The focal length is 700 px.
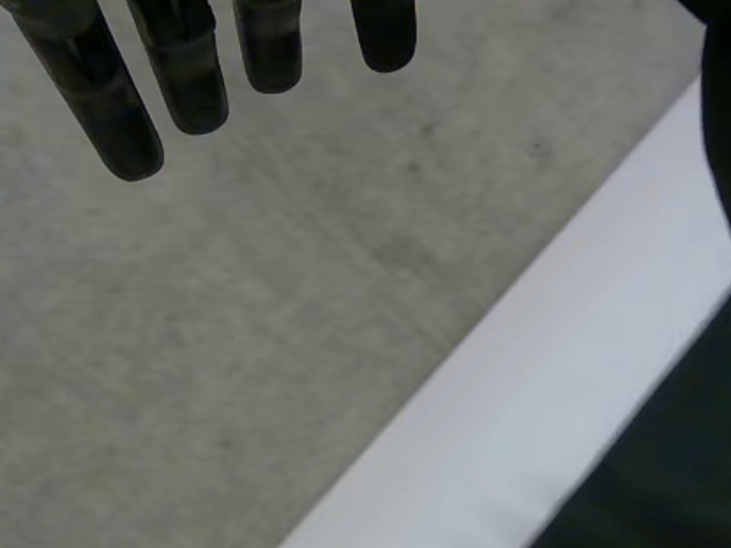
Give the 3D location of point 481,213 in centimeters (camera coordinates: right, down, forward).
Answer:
(11.6, -5.9, 69.1)

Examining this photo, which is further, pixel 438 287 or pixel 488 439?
pixel 438 287

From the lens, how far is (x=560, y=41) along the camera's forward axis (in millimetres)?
722

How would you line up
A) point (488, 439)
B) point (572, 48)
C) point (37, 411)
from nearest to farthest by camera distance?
1. point (488, 439)
2. point (37, 411)
3. point (572, 48)

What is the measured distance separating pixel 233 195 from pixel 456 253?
21.8cm

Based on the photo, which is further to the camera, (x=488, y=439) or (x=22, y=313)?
(x=22, y=313)

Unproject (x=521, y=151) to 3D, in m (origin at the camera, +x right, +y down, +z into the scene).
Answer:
(0.159, -0.123, 0.705)

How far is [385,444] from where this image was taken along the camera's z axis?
61.4 cm

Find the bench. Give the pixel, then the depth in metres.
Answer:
(421, 504), 0.460 metres

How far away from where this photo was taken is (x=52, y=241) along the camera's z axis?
597 millimetres

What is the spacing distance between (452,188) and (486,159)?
0.05 m

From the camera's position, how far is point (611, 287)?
49.7 cm

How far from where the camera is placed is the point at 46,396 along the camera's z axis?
58.8 centimetres

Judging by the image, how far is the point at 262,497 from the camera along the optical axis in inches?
24.61

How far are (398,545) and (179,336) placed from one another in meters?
0.28

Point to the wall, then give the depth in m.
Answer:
(105, 402), 0.599 m

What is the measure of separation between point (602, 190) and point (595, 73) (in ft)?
0.41

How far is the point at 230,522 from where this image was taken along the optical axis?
2.024 ft

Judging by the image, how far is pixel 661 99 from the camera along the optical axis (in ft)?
2.45
